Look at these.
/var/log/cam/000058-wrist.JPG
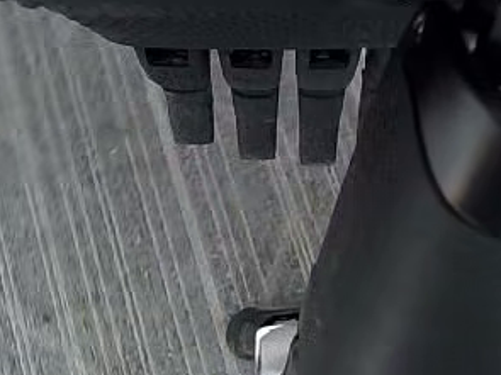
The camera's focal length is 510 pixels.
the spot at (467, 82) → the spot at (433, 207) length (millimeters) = 16
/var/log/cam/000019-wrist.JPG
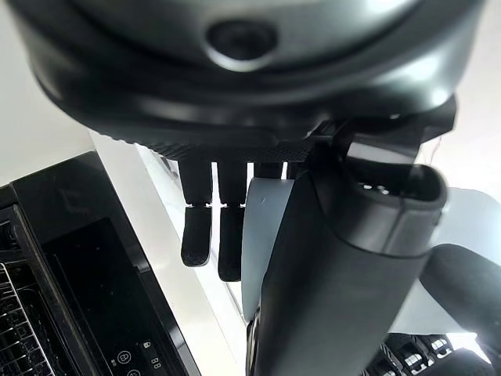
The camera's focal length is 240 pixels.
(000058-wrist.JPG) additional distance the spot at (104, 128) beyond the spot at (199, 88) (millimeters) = 429
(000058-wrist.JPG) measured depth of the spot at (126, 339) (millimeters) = 556
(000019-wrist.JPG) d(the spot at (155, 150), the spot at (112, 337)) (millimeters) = 341
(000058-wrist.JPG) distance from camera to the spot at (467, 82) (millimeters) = 57
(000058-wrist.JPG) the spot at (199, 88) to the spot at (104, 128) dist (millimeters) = 452
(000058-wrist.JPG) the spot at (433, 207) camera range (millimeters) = 63
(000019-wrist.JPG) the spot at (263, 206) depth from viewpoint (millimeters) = 106
